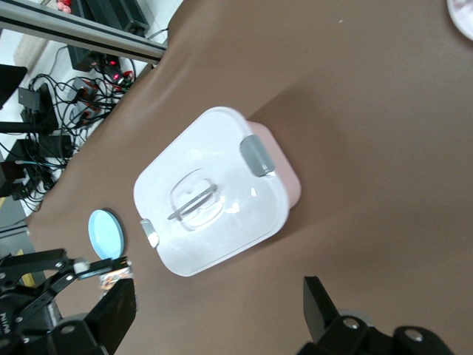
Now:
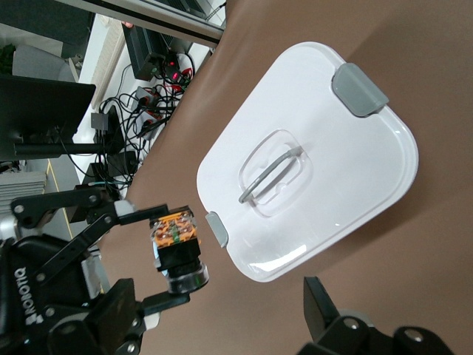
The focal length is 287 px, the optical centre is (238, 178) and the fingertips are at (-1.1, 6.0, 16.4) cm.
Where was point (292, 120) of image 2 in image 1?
[211, 164]
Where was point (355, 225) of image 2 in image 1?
[248, 245]
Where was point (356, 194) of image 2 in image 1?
[250, 226]
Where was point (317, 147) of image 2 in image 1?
[227, 188]
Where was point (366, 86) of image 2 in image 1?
[261, 156]
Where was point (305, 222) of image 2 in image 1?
[216, 238]
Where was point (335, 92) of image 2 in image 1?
[241, 154]
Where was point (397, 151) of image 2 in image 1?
[275, 204]
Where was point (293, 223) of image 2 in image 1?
[207, 238]
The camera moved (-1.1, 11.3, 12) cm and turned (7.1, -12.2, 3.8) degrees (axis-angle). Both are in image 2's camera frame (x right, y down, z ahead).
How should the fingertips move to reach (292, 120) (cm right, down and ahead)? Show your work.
Same point in image 1: (211, 164)
Lens distortion: small
Corrected for the turn = (211, 164) rotated by (-7.1, 12.2, -3.8) degrees = (273, 200)
Parallax in y = 200 - 120 = 80 px
Pixels from centre = 200 - 178 = 22 px
Depth = (focal length · move down - pixels from centre · move ahead) / parallax = (287 · 11.3 - 22 · 12) / 80 = (3243.1 - 264) / 80 = 2979.1 / 80 = 37.2 cm
Right of the camera = (x - centre x) · depth / focal length = (292 - 238) · 37.2 / 287 = 7.0 cm
Down from the camera = (y - centre y) · depth / focal length = (120 - 178) · 37.2 / 287 = -7.5 cm
Offset = (right, down, depth) - fingertips = (7.0, -7.5, 37.2) - (-1.1, 6.0, 16.4) = (8.1, -13.5, 20.8) cm
Between the fingers? no
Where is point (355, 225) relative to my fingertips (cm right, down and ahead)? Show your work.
Same point in image 1: (248, 245)
Lens distortion: small
Corrected for the turn = (248, 245) rotated by (-7.1, 12.2, -3.8) degrees = (318, 284)
Parallax in y = 284 - 225 = 59 px
Pixels from centre = 284 - 178 = 106 px
Depth = (focal length · move down - pixels from centre · move ahead) / parallax = (287 · 11.3 - 106 · 12) / 59 = (3243.1 - 1272) / 59 = 1971.1 / 59 = 33.4 cm
Right of the camera = (x - centre x) · depth / focal length = (355 - 238) · 33.4 / 287 = 13.6 cm
Down from the camera = (y - centre y) · depth / focal length = (225 - 178) · 33.4 / 287 = 5.5 cm
Offset = (right, down, depth) - fingertips = (13.6, 5.5, 33.4) - (-1.1, 6.0, 16.4) = (14.7, -0.5, 17.0) cm
Between the fingers? no
